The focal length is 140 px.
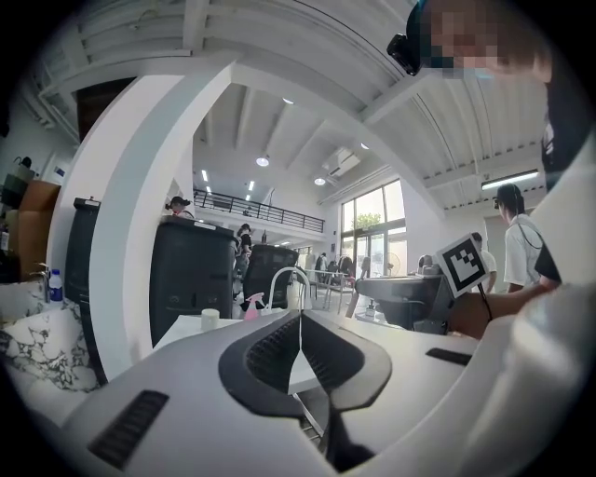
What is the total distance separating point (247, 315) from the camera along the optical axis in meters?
0.61

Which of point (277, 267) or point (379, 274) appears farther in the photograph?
point (379, 274)

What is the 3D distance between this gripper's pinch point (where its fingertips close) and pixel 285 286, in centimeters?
139.7

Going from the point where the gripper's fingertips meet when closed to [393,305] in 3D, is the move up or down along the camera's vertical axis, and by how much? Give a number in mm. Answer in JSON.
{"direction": "down", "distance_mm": 45}

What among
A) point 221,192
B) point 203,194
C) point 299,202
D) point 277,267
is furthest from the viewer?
point 299,202

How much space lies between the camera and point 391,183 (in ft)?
15.73

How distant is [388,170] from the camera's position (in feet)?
14.64

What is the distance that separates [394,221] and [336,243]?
2.91 meters

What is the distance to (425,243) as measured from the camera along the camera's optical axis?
10.933 ft

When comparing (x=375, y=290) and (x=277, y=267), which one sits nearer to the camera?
(x=375, y=290)

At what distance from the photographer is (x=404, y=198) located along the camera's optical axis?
4.04 m

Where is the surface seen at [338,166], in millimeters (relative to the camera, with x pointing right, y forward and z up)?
(1600, 5154, 2943)

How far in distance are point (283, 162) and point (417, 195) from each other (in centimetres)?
597.9

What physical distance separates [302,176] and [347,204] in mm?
2837

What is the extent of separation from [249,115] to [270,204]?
400.4cm

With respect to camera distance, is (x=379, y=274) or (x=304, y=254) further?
(x=304, y=254)

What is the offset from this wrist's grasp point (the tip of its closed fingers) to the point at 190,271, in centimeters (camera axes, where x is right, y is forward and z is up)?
(-64.9, 59.4, -13.7)

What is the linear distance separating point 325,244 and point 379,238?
2.93m

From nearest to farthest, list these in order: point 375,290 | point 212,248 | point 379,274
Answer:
1. point 375,290
2. point 212,248
3. point 379,274

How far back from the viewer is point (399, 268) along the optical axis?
4.12 m

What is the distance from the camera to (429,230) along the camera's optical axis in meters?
3.25

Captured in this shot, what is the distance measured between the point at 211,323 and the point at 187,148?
10.440 ft

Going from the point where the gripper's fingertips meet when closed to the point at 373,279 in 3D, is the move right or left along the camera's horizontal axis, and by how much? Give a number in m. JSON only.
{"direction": "right", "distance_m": 0.107}

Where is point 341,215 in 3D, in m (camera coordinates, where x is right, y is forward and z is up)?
(2.206, 7.031, 1.236)

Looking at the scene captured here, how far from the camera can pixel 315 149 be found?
212.09 inches

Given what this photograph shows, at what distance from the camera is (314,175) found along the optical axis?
698.2 centimetres

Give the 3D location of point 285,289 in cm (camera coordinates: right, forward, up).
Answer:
(-13.8, 142.5, -52.3)
